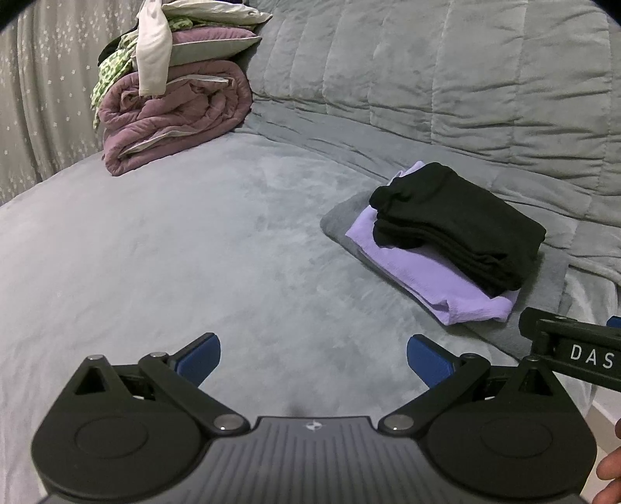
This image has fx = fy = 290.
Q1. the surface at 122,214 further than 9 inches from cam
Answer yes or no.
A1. Yes

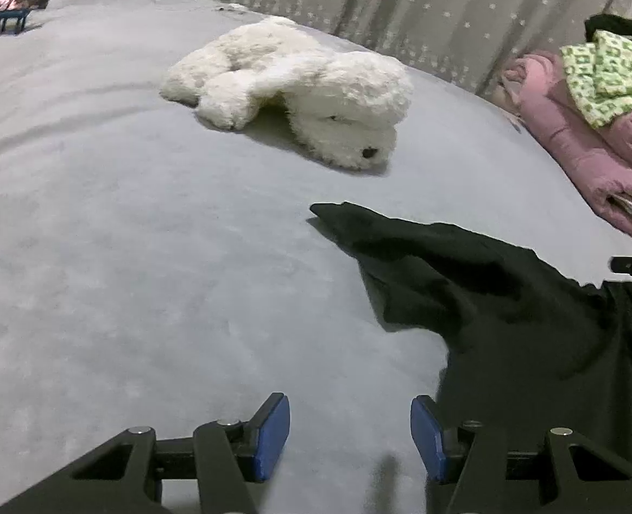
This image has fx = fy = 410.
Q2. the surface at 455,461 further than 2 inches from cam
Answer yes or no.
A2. Yes

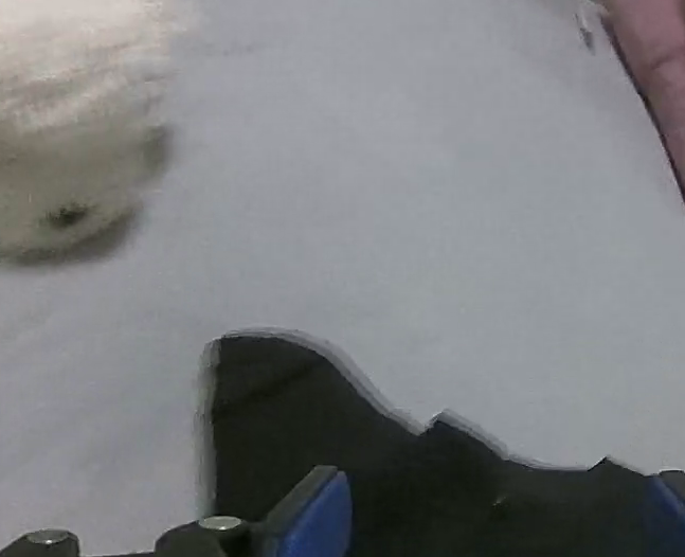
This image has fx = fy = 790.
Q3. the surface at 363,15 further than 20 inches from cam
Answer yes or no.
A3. Yes

